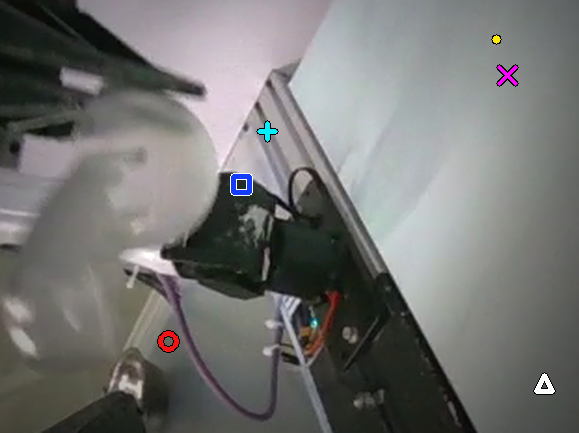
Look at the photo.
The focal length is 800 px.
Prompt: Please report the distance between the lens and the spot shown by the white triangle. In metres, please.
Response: 0.47 metres.

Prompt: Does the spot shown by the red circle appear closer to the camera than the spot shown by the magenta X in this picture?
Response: No.

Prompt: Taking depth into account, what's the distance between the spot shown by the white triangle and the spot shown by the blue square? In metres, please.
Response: 0.29 metres.

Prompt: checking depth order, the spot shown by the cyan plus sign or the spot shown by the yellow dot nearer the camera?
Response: The spot shown by the yellow dot.

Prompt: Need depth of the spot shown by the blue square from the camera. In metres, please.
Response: 0.64 metres.

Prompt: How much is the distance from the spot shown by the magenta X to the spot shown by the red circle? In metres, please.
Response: 0.59 metres.

